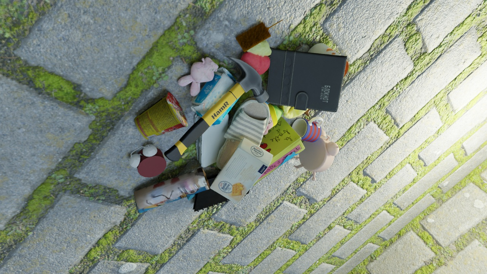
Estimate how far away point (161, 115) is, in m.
0.86
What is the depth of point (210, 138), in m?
1.03
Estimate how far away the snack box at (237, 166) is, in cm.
105.0
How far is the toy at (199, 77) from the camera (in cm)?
89.9
